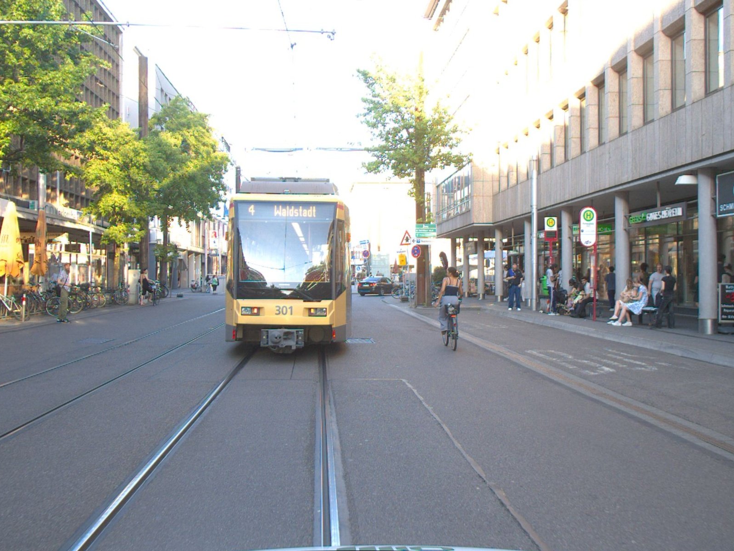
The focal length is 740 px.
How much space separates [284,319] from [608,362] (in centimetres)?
586

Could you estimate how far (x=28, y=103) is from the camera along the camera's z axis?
19.8 metres

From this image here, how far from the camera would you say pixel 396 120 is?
35.8 meters

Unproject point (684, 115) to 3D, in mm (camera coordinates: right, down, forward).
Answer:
(7801, -3757, 18283)

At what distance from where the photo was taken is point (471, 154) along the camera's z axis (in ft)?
116

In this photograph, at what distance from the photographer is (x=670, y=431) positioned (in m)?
7.79

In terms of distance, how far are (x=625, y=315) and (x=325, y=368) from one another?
11.5 metres

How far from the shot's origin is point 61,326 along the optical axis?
2180cm

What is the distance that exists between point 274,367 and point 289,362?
2.40 feet

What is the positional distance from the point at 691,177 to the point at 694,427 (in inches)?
463

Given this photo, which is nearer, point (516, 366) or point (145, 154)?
point (516, 366)

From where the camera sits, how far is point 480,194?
38.5 metres

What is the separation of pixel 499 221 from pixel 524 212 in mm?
4835

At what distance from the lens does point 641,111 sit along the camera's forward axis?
2129cm

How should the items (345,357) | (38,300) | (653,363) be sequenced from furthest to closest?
(38,300)
(345,357)
(653,363)

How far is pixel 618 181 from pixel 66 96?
16.7m

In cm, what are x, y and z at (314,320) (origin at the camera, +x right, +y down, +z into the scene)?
(-92, 75, 1295)

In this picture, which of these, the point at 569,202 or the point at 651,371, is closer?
the point at 651,371

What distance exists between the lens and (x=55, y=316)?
84.4 ft

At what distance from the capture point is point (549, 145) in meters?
29.8

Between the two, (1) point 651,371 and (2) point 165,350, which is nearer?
(1) point 651,371

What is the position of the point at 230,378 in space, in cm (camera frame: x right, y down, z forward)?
(-209, 150, 1131)

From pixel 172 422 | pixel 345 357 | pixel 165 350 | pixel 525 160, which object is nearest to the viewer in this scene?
pixel 172 422
